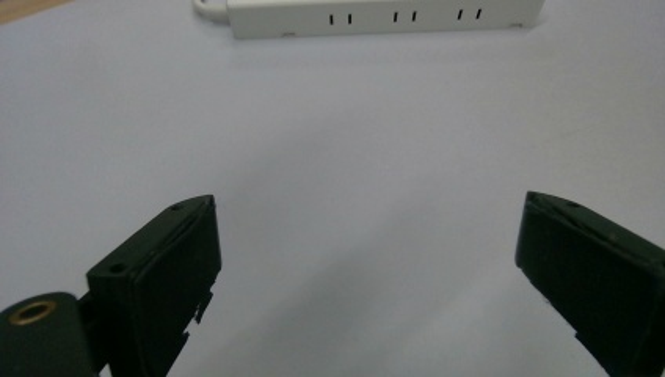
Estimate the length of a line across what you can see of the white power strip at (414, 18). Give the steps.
True size ≈ 23.0 cm
Edges: (212, 18), (535, 18)
Apparent size = 535 − 212 = 323 px
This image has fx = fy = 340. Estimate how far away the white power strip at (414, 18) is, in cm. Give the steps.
Depth = focal length × true size ÷ apparent size = 340 × 23.0 ÷ 323 = 24.2 cm
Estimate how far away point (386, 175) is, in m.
0.180
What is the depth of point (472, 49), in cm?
23.0
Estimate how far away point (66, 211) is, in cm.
17.8
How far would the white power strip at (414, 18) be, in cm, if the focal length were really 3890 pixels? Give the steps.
Depth = focal length × true size ÷ apparent size = 3890 × 23.0 ÷ 323 = 277.0 cm
